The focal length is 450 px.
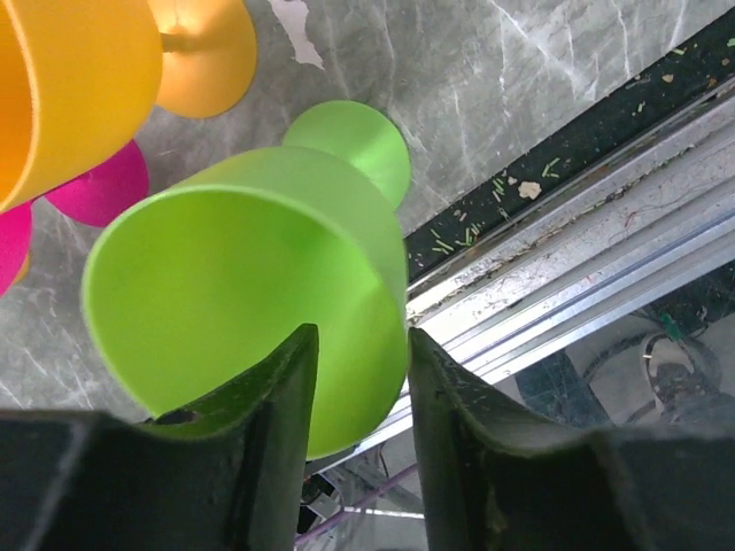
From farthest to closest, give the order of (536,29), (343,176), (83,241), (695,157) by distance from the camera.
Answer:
(83,241) > (695,157) > (536,29) > (343,176)

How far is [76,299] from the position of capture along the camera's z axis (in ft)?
1.030

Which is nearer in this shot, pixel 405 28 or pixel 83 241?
pixel 405 28

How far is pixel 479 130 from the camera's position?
242mm

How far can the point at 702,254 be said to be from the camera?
10.32 inches

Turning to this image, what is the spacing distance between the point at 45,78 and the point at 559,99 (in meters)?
0.224

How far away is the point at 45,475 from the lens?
3.6cm

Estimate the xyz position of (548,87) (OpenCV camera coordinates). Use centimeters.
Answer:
(9.4, -9.8, 23.0)

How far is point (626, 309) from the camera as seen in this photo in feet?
0.926

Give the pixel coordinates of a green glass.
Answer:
(253, 264)

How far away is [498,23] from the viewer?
0.218 meters

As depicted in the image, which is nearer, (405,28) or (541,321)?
(405,28)

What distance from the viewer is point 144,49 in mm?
131

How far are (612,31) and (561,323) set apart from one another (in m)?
0.167

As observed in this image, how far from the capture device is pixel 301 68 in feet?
0.768

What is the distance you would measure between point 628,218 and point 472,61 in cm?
12.7

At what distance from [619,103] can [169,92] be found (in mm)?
246

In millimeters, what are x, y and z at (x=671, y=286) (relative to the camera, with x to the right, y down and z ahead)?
(187, 5, 272)
